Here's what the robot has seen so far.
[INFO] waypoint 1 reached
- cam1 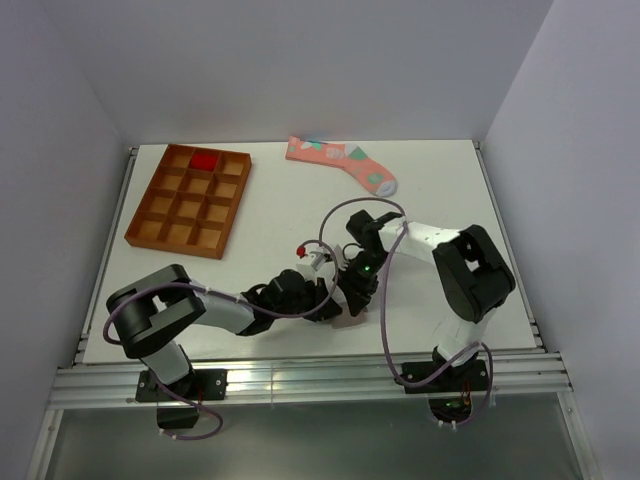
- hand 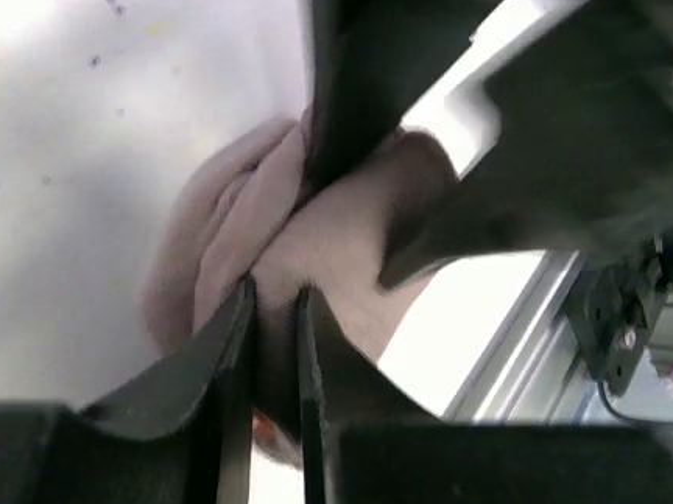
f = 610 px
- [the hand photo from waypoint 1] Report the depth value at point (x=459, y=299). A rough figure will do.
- Approximately 0.24 meters.
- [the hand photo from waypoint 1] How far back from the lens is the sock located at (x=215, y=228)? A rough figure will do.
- The sock located at (x=215, y=228) sits about 0.15 meters away.
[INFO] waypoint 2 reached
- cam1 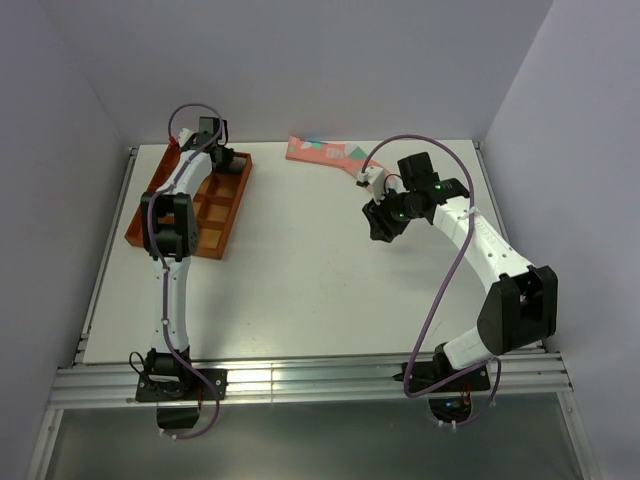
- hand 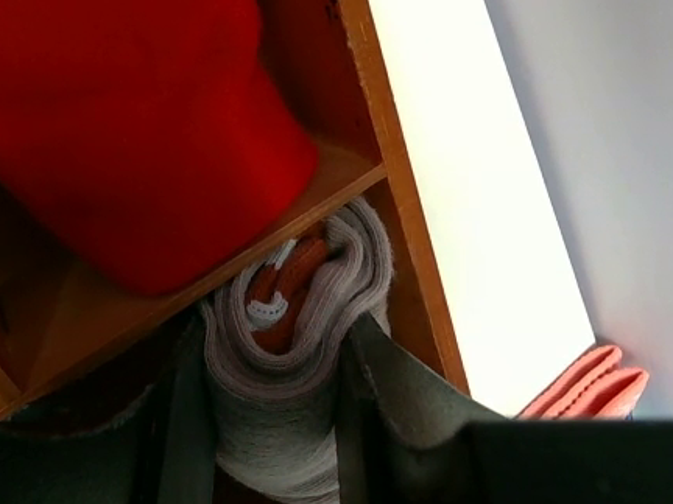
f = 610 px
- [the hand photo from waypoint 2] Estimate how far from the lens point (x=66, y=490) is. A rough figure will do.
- About 0.05 meters.
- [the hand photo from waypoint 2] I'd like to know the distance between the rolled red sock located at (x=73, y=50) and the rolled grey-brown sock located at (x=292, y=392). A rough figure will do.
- I'd say 0.07 meters.
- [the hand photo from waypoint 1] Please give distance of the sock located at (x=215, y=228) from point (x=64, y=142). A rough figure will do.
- My estimate is 0.04 meters.
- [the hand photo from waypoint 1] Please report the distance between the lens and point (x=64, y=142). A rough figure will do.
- I'd say 0.14 meters.
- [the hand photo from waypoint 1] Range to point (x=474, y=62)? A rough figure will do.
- Roughly 0.25 meters.
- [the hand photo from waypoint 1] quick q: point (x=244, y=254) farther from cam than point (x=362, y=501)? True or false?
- true
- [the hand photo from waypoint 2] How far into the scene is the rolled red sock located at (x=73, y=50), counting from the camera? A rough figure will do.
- Close to 0.09 meters.
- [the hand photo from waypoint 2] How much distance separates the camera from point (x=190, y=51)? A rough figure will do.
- Roughly 0.10 meters.
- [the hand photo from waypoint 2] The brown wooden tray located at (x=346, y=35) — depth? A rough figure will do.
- About 0.11 meters.
